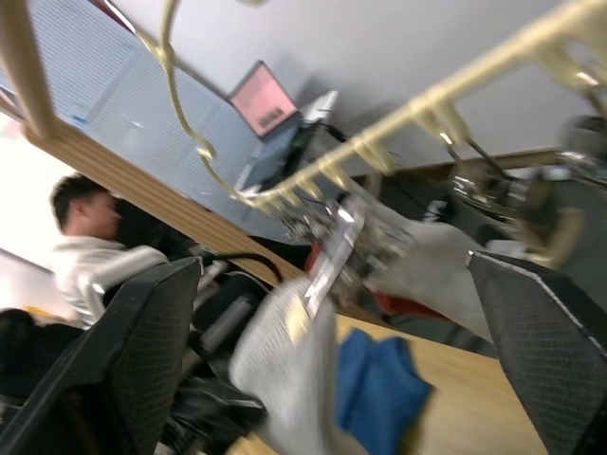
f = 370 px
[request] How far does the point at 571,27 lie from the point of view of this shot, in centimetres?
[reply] Approximately 12.5 centimetres.
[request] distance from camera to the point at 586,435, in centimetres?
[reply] Approximately 6.2 centimetres.
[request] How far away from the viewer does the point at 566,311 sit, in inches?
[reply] Approximately 2.6 inches.
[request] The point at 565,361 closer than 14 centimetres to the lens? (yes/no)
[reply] Yes.
